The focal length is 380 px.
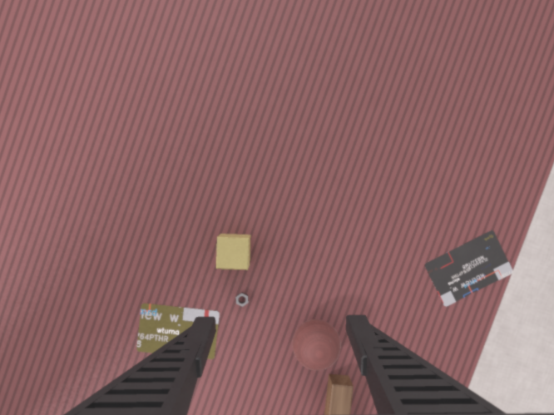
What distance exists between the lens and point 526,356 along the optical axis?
125.2 centimetres

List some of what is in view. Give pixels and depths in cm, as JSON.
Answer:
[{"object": "card", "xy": [168, 325], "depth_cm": 42.2}, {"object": "block", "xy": [233, 251], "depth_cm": 38.9}, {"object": "nut", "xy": [242, 303], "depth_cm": 41.9}]

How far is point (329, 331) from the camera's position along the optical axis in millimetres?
388

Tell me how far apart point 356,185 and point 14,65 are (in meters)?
0.39

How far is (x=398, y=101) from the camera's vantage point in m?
0.42

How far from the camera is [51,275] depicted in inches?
16.50

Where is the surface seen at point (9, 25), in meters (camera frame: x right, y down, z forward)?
(-0.285, -0.194, 0.409)

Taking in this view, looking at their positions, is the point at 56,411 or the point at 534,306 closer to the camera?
the point at 56,411

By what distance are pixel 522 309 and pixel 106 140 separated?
1351 millimetres

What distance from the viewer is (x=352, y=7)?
0.41 m

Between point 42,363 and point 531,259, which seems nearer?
point 42,363

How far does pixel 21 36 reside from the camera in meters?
0.41

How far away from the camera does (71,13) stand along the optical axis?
1.343 ft

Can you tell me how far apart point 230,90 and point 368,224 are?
210 mm

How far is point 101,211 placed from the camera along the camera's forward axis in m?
0.42

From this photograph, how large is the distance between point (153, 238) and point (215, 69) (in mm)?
195

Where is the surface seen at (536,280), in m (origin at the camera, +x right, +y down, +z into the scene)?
(0.842, 0.238, 1.244)
